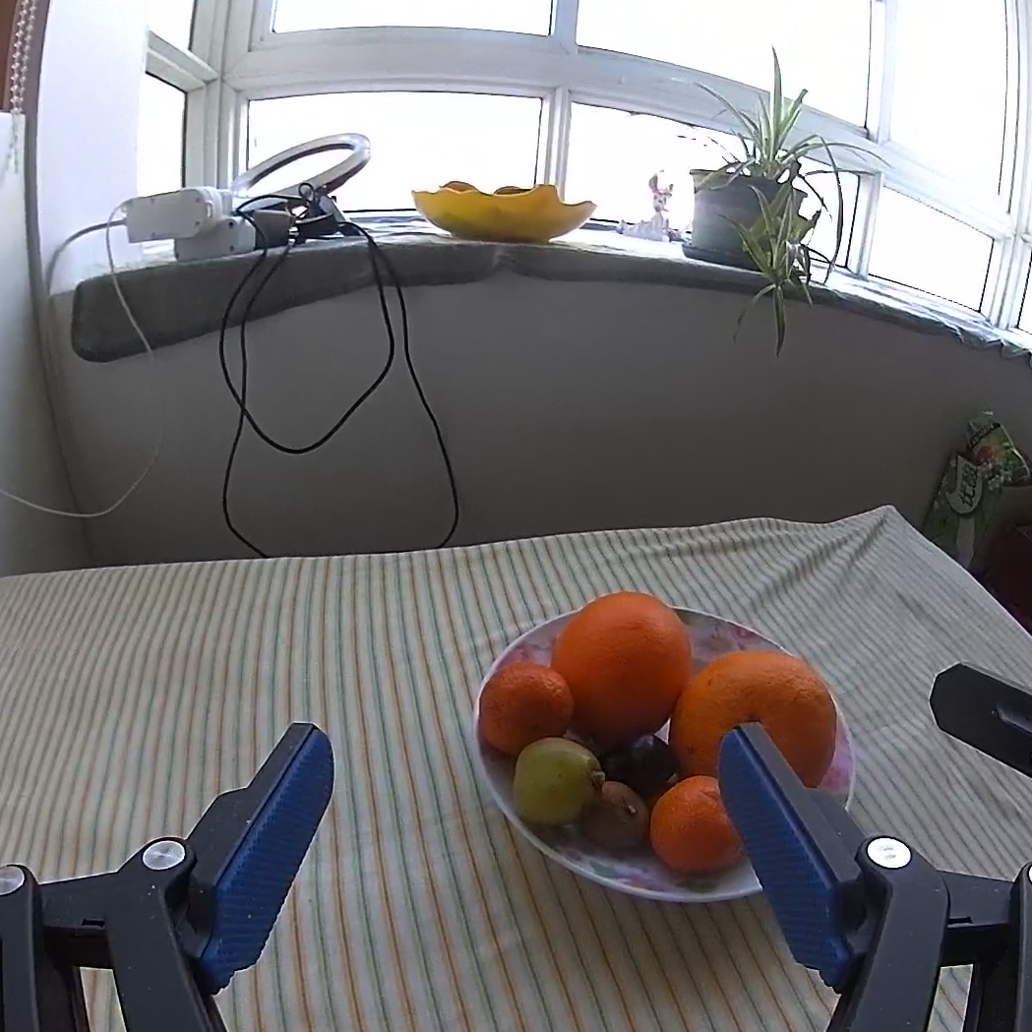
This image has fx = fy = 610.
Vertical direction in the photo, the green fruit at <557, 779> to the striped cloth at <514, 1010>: down.
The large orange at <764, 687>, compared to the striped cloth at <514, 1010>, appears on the right side in the image.
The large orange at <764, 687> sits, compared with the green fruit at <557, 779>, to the right in the photo.
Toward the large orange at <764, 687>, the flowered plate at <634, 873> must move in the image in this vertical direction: up.
